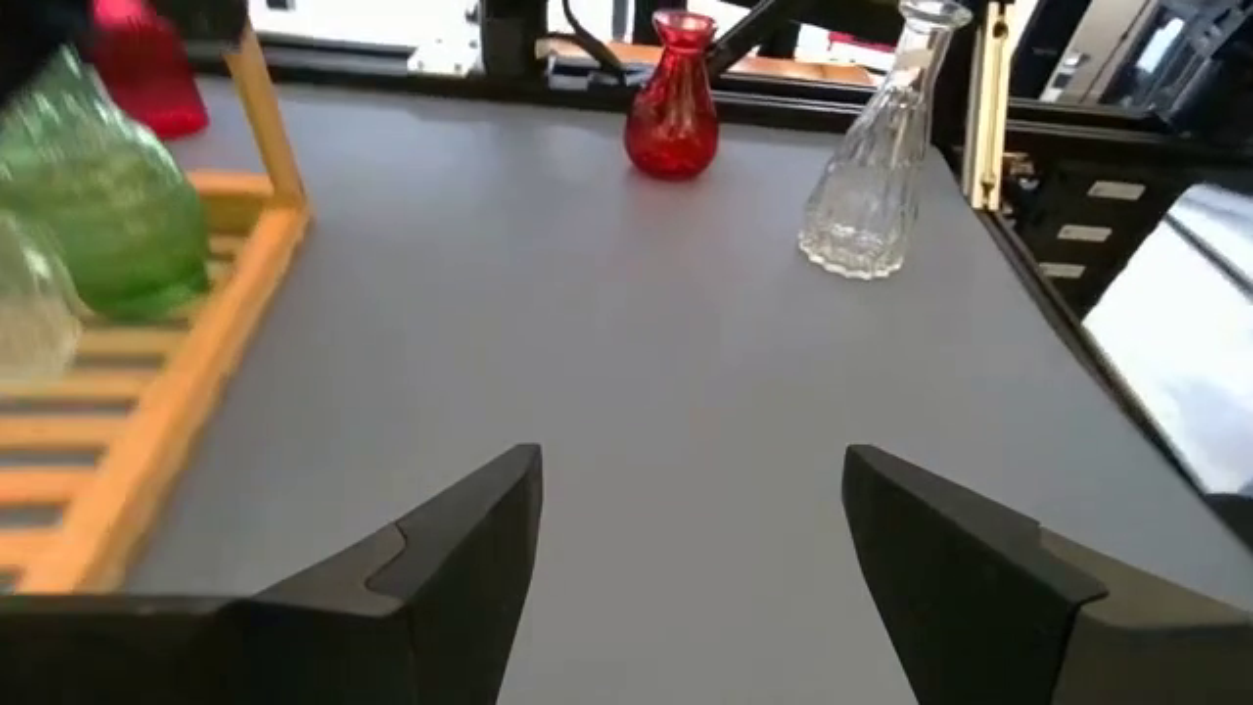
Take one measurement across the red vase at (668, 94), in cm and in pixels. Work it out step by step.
Real size ≈ 5.0 cm
Opposite edges: (637, 94), (709, 94)
Apparent size = 709 - 637 = 72 px
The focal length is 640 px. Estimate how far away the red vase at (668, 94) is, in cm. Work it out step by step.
Depth = focal length * real size / apparent size = 640 * 5.0 / 72 = 44.4 cm
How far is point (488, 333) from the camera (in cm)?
32.5
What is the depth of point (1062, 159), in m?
0.549
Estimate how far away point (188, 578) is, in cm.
22.1
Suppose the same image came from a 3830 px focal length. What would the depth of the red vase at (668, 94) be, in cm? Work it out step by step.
Depth = focal length * real size / apparent size = 3830 * 5.0 / 72 = 266.0 cm
